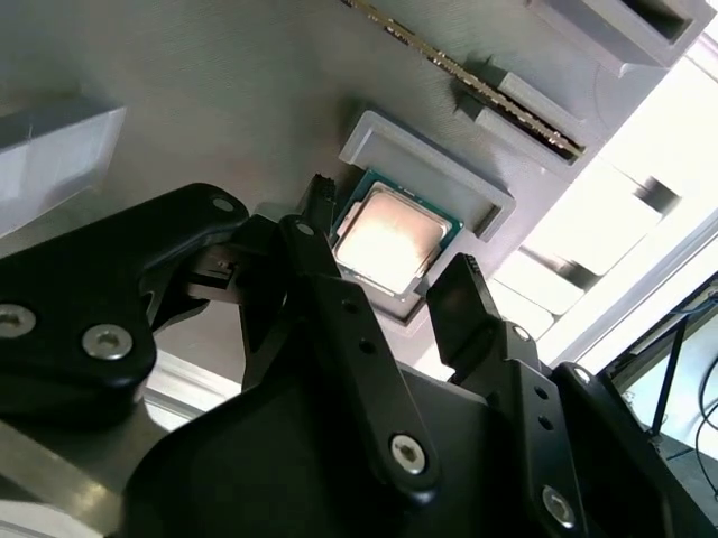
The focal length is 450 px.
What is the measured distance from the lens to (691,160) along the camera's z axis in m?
0.15

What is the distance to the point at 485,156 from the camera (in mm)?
147

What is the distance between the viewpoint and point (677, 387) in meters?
1.14

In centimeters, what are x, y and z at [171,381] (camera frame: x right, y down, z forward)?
(-8.9, 5.5, 21.0)

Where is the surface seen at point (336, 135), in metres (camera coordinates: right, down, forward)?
(-0.007, -0.043, 0.145)

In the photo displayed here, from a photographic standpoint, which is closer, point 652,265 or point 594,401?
point 594,401

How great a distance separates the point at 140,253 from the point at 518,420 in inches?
3.03

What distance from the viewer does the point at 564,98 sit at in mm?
138

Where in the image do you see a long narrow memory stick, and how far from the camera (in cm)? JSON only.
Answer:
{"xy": [477, 89], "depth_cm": 11.4}

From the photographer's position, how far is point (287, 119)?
0.14 metres

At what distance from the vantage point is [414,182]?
142 millimetres

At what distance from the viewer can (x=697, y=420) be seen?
1202 mm

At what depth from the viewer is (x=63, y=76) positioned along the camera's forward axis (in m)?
0.14

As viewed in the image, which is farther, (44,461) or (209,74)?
(209,74)

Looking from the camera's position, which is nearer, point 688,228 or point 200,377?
point 688,228

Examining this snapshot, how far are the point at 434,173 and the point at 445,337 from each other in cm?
5.2

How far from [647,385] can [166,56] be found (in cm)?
130.8

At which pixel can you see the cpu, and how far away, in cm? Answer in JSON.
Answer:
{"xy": [389, 238], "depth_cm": 14.7}

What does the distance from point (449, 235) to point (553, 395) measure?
66mm
